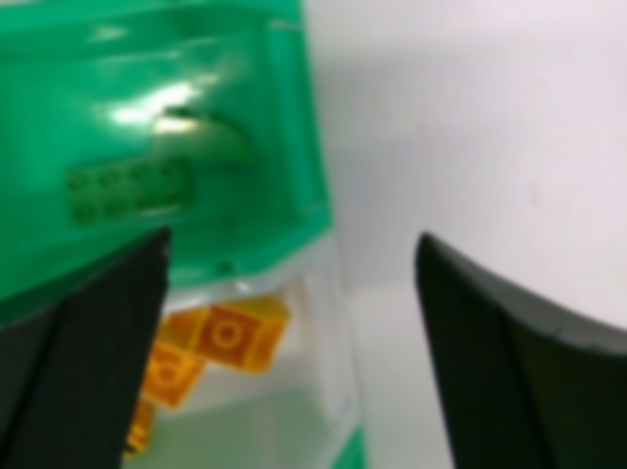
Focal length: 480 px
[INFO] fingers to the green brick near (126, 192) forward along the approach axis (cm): 7.5
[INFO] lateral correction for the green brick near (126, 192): left
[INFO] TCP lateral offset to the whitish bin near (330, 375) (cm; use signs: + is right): 1.7
